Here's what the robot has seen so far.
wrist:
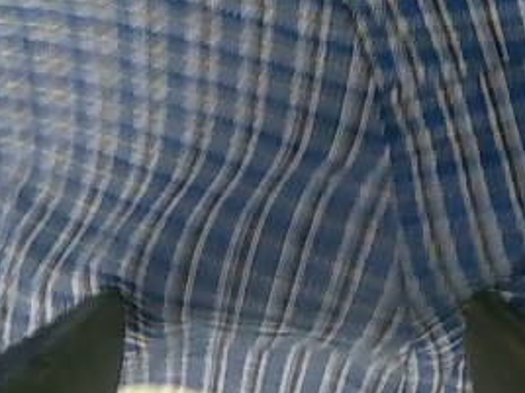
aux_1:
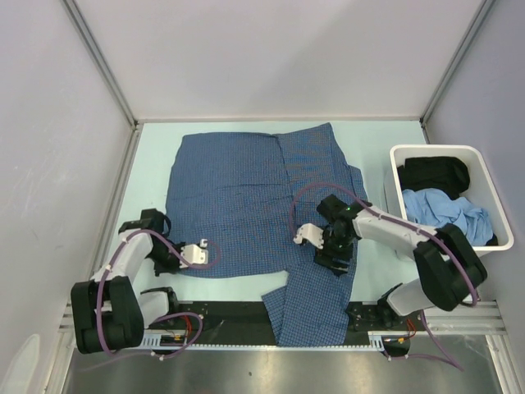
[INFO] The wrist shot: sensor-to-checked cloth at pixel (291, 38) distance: 13.3 cm.
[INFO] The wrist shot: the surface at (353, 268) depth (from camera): 15.7 cm.
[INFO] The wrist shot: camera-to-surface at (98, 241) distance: 15.9 cm.
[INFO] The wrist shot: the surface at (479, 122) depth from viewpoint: 13.5 cm.
